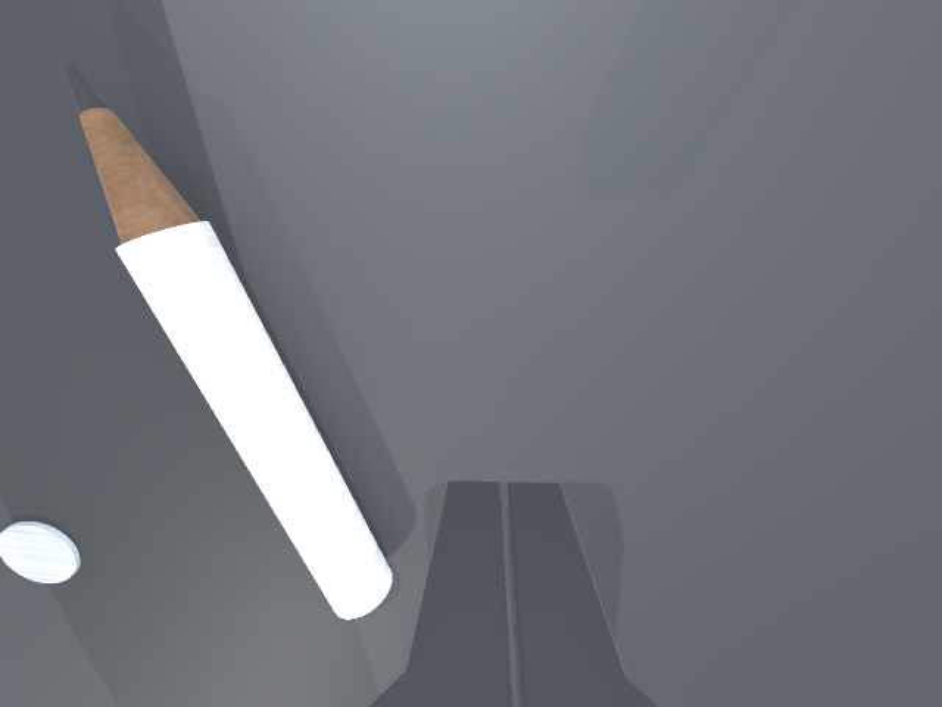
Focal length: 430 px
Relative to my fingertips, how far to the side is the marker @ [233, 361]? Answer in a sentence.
It comes to 59 millimeters left.
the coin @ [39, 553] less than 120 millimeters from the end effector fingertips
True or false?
False.
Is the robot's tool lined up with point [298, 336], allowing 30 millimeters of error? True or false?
False.
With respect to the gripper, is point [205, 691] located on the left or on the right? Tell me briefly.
Looks like left.
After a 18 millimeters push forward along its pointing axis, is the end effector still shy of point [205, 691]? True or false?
True.
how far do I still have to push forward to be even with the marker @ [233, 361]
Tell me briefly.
The marker @ [233, 361]: 24 millimeters.
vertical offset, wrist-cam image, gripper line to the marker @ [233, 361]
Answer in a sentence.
Moving 19 millimeters up aligns it.
